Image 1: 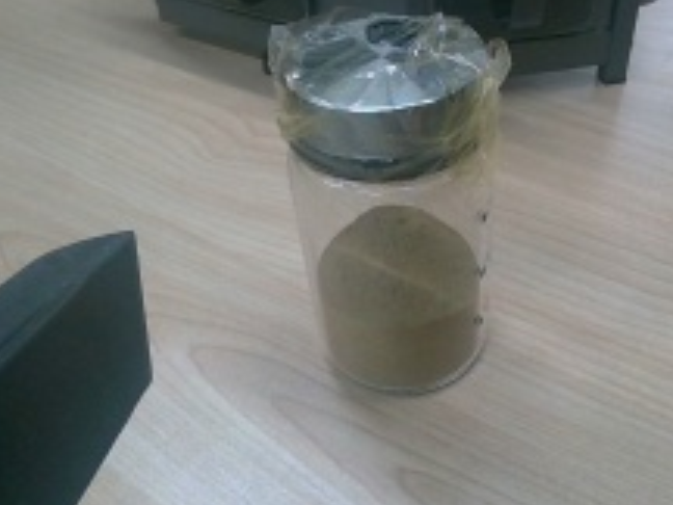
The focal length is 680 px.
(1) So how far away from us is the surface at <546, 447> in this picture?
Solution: 21.8 cm
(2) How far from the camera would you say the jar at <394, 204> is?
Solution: 18.8 cm
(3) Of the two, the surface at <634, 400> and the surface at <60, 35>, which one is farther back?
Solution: the surface at <60, 35>
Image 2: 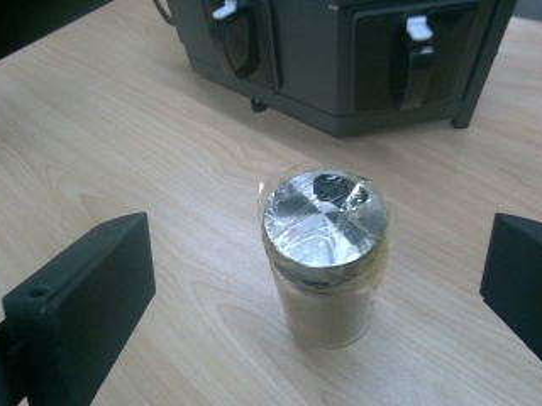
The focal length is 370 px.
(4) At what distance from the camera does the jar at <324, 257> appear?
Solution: 18.1 cm
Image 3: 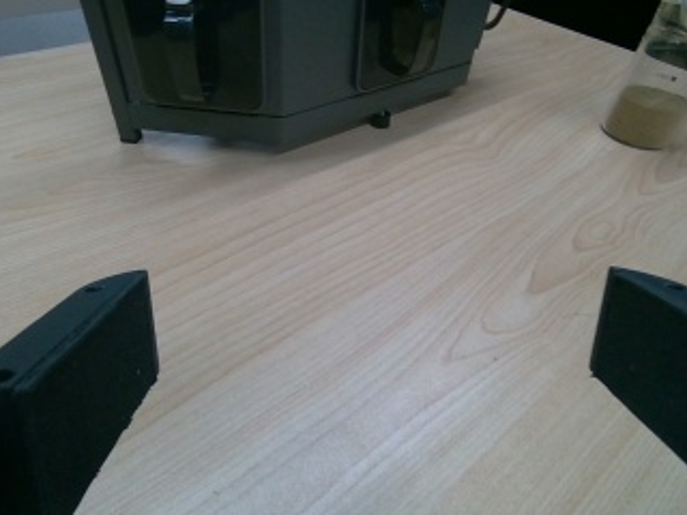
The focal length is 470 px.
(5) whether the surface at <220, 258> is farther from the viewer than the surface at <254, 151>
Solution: no
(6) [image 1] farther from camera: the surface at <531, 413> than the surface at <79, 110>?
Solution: no
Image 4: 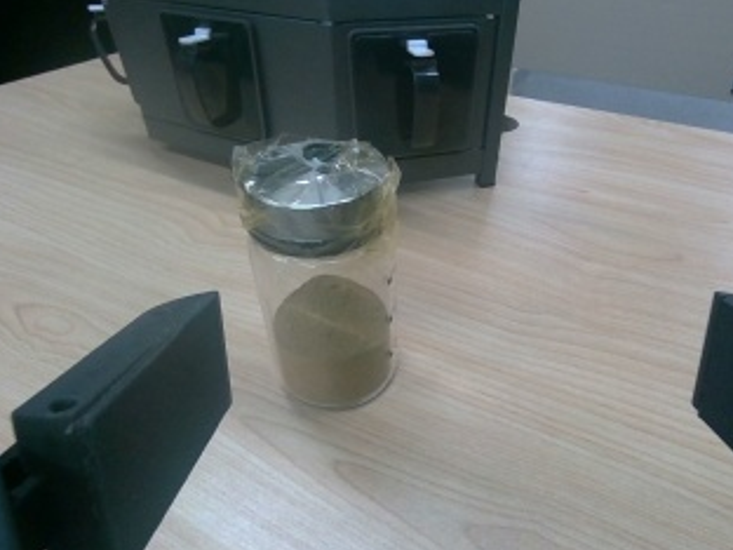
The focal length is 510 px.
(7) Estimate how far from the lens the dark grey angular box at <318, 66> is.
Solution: 35.2 cm
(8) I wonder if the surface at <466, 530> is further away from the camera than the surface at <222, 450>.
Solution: no
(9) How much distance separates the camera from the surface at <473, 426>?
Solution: 23.9 cm
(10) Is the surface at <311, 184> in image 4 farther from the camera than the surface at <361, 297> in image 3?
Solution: no
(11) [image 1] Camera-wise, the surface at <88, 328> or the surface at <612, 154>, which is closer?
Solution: the surface at <88, 328>
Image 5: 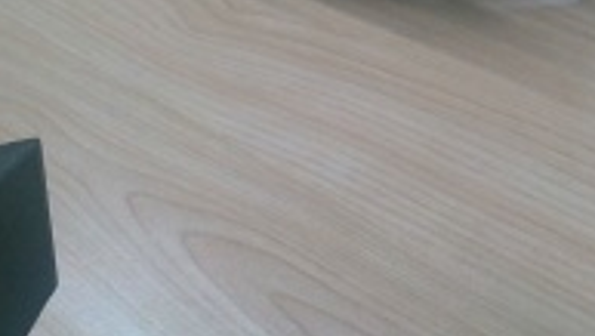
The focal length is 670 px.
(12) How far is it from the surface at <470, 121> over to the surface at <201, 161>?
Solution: 12.0 cm
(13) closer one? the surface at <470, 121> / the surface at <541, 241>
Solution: the surface at <541, 241>
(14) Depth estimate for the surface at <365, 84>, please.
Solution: 31.9 cm
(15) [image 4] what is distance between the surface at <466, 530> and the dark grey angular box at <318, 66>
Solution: 29.6 cm
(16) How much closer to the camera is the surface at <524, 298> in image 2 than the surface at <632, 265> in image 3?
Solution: 24.1 cm
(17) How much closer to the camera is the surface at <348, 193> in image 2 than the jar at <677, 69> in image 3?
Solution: 19.5 cm
